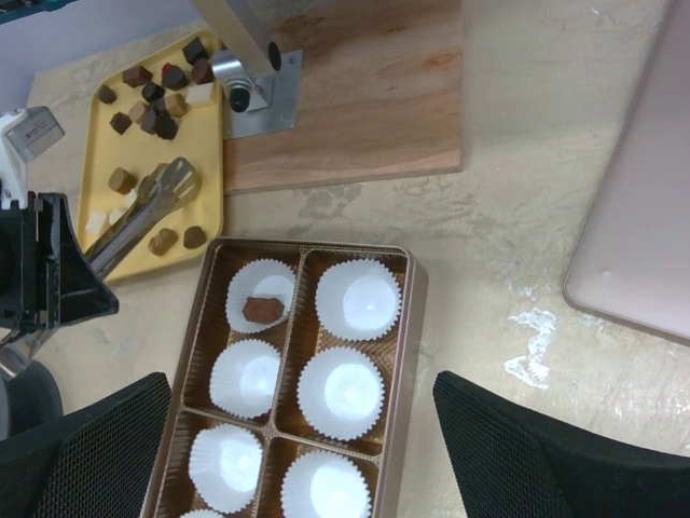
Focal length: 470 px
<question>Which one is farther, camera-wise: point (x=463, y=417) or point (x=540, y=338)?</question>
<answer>point (x=540, y=338)</answer>
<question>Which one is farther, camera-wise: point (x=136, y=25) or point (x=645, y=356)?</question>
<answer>point (x=136, y=25)</answer>
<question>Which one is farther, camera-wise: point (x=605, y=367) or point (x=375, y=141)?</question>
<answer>point (x=375, y=141)</answer>
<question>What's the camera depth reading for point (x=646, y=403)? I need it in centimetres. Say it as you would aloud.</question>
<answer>thirty-three centimetres</answer>
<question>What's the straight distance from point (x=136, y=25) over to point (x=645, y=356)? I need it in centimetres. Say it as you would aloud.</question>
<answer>seventy-three centimetres</answer>
